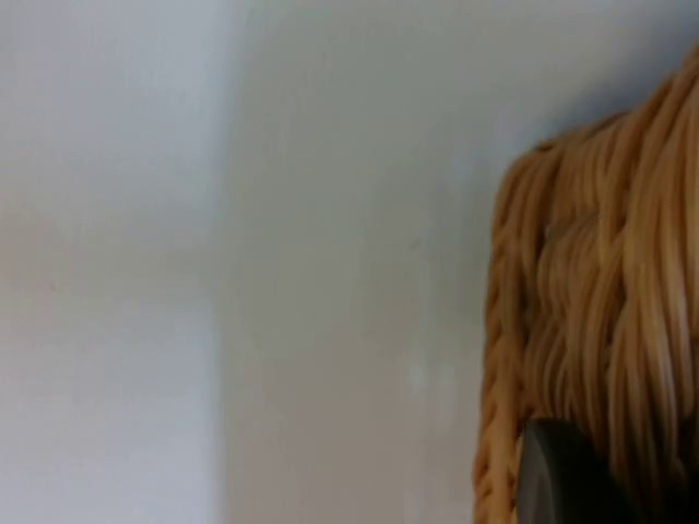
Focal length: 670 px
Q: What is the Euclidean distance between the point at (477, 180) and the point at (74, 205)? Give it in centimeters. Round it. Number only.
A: 10
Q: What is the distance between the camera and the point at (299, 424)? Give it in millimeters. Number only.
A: 188
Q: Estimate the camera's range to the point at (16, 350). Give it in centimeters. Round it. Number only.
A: 16
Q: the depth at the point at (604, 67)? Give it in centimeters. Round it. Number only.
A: 19
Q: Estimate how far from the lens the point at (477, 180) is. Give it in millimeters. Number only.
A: 188
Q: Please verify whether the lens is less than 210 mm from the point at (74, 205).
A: yep
